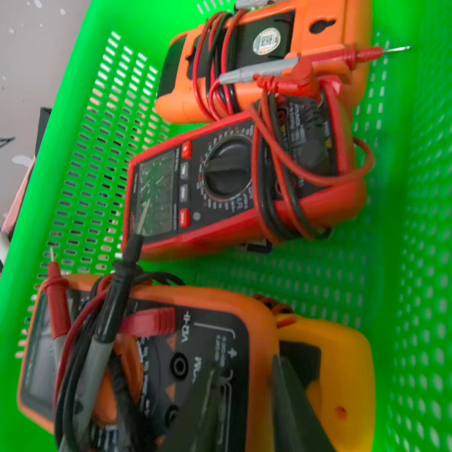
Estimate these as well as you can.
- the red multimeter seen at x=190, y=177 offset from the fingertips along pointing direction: 3.9in
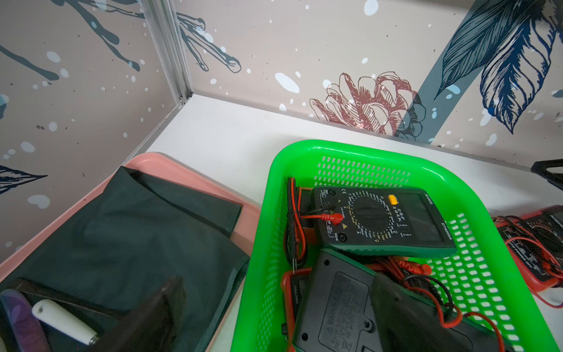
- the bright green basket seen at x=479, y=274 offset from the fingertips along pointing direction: 3.3in
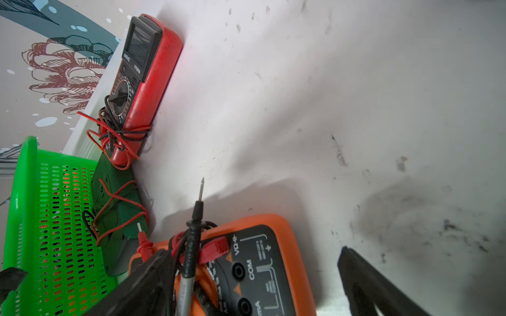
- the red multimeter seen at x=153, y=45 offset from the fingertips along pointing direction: 6.9in
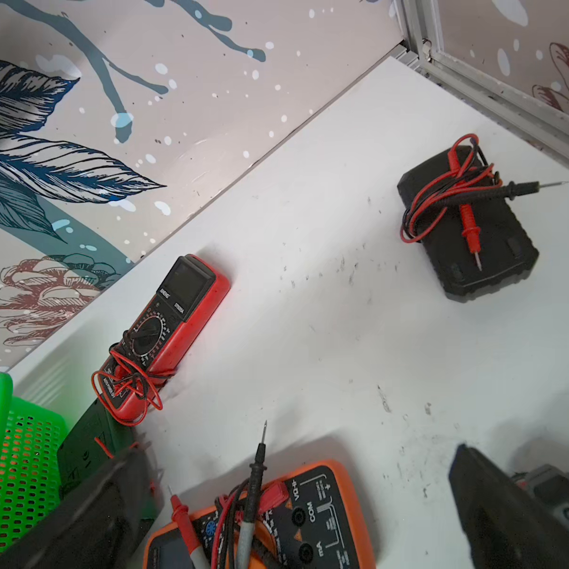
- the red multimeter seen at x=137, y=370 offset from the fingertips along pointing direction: 8.5in
